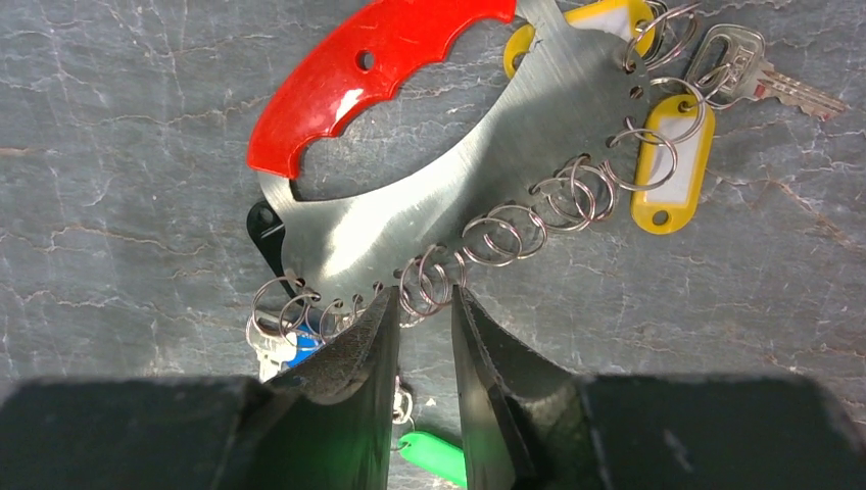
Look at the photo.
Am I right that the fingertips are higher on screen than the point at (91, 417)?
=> Yes.
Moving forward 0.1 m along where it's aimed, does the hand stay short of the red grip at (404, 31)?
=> No.
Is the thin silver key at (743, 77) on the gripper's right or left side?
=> Right.
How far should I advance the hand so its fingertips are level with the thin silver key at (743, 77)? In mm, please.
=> 53 mm.
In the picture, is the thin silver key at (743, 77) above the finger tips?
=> Yes.
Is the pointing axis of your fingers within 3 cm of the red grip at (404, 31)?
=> No.
